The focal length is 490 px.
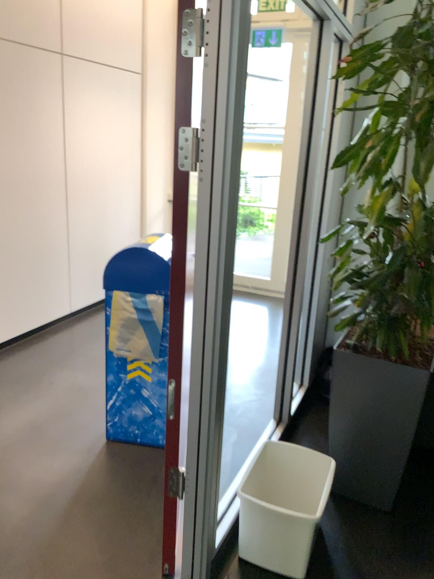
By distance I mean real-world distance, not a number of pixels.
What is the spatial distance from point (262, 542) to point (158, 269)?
4.09 ft

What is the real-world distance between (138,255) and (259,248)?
643 millimetres

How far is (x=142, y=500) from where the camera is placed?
2201 millimetres

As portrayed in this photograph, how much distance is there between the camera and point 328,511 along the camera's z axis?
2215 millimetres

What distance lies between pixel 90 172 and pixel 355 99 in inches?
107

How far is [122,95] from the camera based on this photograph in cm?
443

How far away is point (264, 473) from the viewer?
2166 mm

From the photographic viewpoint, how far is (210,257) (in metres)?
1.42

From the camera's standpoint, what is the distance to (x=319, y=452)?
2225 mm

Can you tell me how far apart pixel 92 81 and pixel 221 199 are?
320 cm

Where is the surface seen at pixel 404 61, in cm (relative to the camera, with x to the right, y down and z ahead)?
(71, -83, 182)

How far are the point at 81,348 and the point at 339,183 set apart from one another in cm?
221

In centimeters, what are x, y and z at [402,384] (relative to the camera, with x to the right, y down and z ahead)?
(77, 42, 200)

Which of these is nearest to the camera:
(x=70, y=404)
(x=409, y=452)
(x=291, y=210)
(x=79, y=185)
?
(x=291, y=210)

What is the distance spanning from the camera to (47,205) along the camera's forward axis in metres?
3.77

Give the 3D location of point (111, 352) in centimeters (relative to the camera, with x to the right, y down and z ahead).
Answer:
(-53, 35, 246)

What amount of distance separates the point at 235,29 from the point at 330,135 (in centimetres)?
160

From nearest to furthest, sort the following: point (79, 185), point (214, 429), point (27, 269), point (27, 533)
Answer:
point (214, 429) < point (27, 533) < point (27, 269) < point (79, 185)

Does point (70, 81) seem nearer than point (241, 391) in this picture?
No

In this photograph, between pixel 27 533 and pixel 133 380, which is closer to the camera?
pixel 27 533

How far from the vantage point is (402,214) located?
1942 mm

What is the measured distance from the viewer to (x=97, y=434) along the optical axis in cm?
265

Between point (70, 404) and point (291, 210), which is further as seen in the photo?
point (70, 404)
